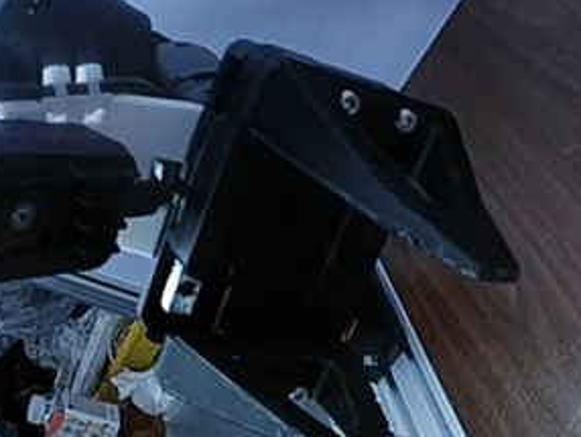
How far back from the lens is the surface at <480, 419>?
Somewhere near 466 millimetres.
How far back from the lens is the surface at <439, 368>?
Somewhere near 521 millimetres.
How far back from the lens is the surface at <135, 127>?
Somewhere near 199 millimetres.
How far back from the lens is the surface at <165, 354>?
Somewhere near 205 millimetres.
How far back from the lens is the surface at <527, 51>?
Somewhere near 544 millimetres.
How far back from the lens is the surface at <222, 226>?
Somewhere near 197 millimetres.
